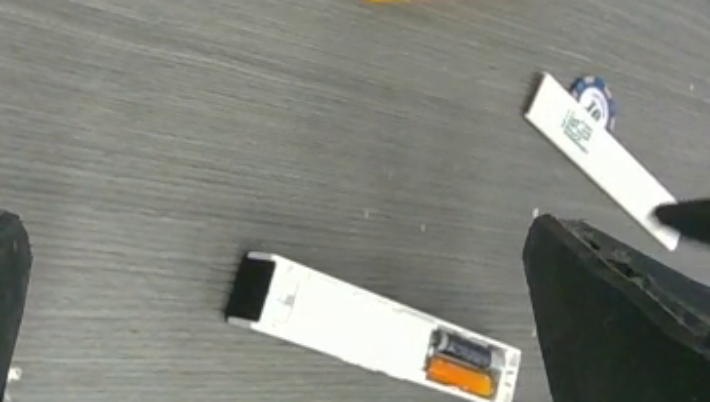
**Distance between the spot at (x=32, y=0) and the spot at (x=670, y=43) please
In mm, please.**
399 millimeters.

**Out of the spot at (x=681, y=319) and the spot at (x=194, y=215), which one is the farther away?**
The spot at (x=194, y=215).

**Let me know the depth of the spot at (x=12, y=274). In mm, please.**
136 millimeters.

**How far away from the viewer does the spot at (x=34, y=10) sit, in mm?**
289 millimeters.

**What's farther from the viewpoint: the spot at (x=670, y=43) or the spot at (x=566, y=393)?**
The spot at (x=670, y=43).

